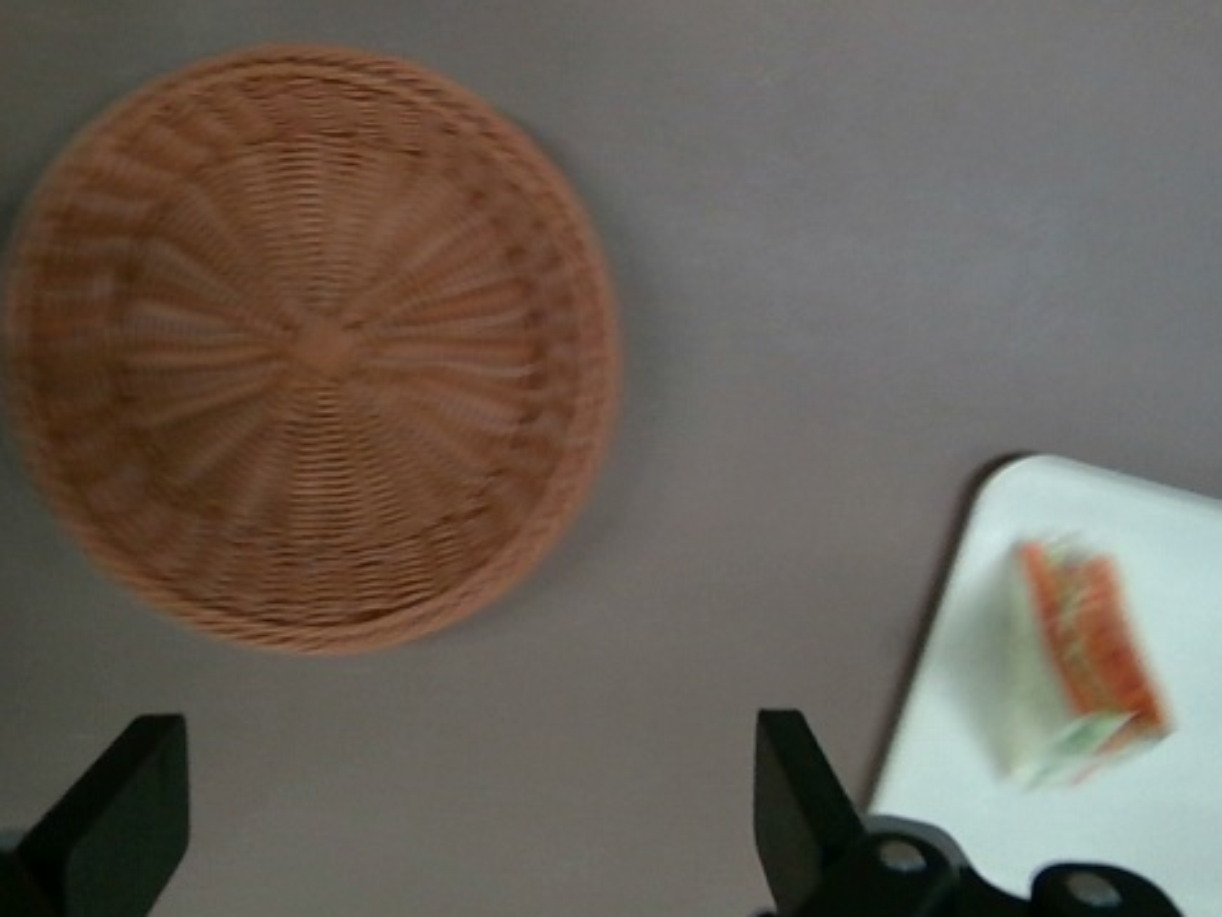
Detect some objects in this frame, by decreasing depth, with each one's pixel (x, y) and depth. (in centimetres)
- round wicker basket: [306, 347]; 50.4 cm
- packaged sandwich: [1085, 699]; 48.7 cm

